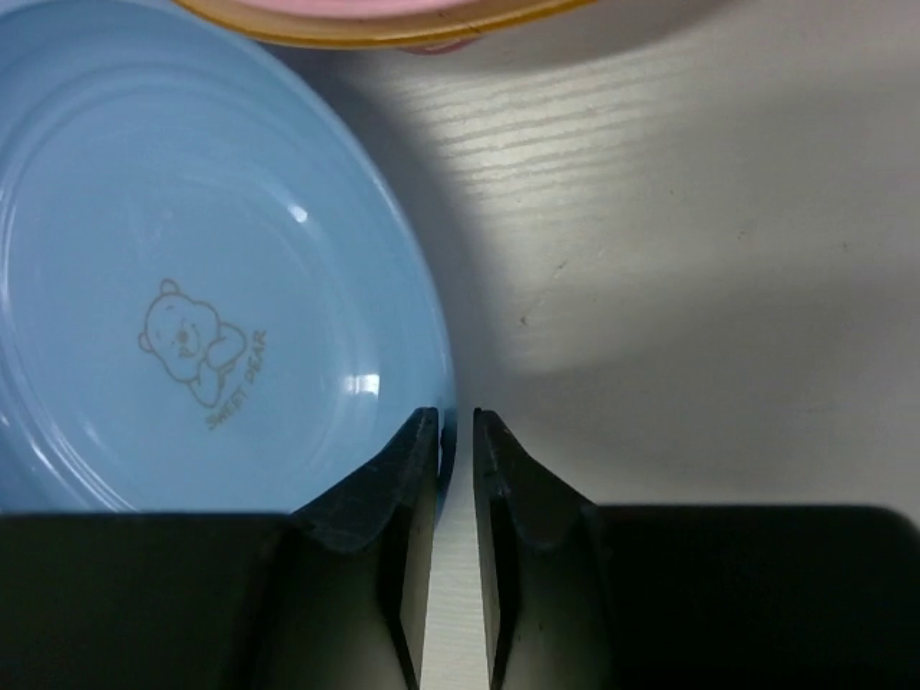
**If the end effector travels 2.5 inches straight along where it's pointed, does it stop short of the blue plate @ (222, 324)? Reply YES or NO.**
NO

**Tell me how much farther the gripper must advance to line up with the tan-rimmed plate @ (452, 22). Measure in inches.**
About 1.0 inches

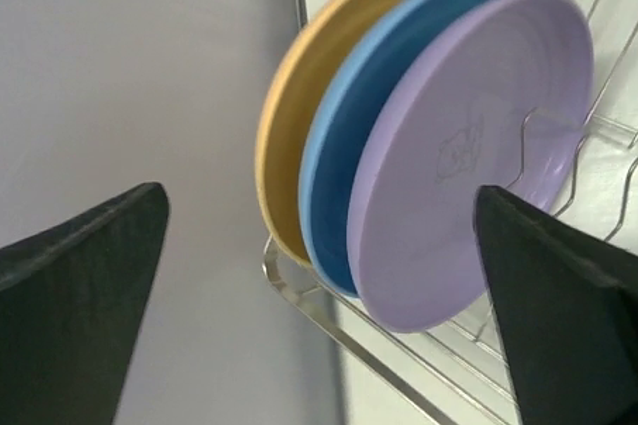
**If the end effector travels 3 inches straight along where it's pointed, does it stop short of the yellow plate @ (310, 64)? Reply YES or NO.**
YES

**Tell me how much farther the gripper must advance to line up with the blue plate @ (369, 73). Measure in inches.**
About 3.6 inches

